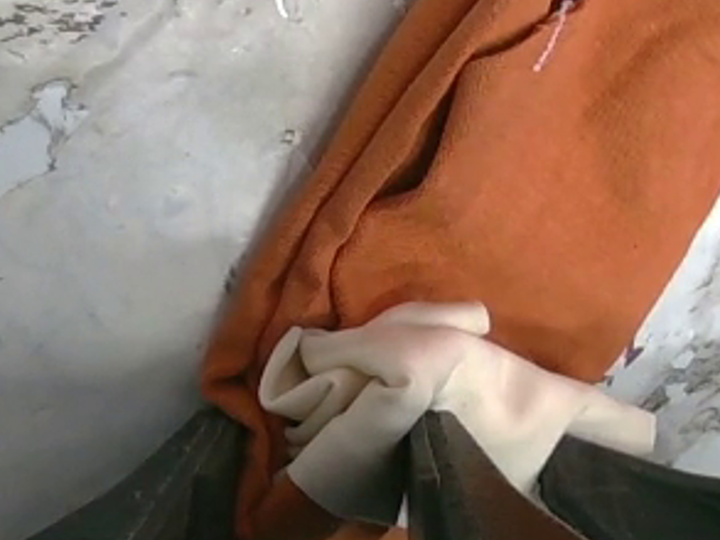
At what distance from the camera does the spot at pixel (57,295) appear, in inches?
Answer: 4.9 in
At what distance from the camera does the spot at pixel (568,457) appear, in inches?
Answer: 6.5 in
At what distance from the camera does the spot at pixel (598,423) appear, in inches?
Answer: 6.7 in
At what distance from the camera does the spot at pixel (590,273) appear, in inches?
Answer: 6.8 in
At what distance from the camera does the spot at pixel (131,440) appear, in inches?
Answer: 5.6 in
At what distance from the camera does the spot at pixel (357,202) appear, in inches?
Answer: 5.4 in
